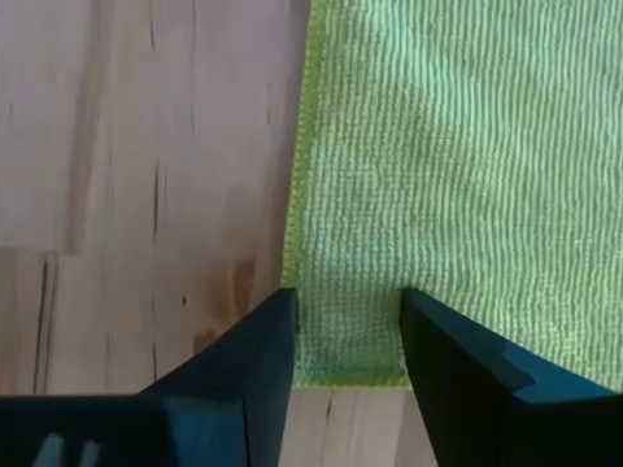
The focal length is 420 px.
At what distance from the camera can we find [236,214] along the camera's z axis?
10.3 centimetres

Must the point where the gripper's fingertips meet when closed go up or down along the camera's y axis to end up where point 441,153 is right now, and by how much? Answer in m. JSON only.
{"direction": "up", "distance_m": 0.039}

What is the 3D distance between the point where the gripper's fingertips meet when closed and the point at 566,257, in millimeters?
59

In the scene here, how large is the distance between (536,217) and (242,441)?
0.093m

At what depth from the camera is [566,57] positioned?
0.357ft

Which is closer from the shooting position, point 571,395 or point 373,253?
point 571,395

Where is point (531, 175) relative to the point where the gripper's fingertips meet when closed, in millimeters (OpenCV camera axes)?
(48, -34, 0)

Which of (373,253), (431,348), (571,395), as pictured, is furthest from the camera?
(373,253)

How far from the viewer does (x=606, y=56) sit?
11.0 centimetres

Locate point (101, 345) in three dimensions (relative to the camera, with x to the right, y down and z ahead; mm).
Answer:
(-50, 27, 100)

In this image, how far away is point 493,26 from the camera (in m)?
0.107

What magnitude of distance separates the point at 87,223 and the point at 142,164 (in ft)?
0.063

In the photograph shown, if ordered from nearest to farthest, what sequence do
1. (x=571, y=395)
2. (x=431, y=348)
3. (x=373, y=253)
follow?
(x=571, y=395), (x=431, y=348), (x=373, y=253)

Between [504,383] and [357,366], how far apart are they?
49 mm

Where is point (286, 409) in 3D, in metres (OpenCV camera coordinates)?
(-0.005, 0.037, 0.088)

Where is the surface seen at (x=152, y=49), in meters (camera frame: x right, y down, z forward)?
(-0.039, -0.045, 0.101)

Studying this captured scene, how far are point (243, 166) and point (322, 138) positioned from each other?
0.021 meters

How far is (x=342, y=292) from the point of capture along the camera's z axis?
0.105 metres

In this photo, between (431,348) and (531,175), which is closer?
(431,348)

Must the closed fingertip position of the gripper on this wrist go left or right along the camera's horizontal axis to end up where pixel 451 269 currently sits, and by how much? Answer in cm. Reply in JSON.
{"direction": "right", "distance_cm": 2.6}

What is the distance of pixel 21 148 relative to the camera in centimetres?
9.8

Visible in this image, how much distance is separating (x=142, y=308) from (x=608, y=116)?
0.129 meters

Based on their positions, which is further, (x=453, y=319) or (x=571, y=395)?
(x=453, y=319)

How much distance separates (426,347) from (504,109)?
0.064 meters

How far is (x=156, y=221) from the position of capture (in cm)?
10.1

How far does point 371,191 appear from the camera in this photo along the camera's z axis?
4.16 inches

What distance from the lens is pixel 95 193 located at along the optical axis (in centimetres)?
10.0
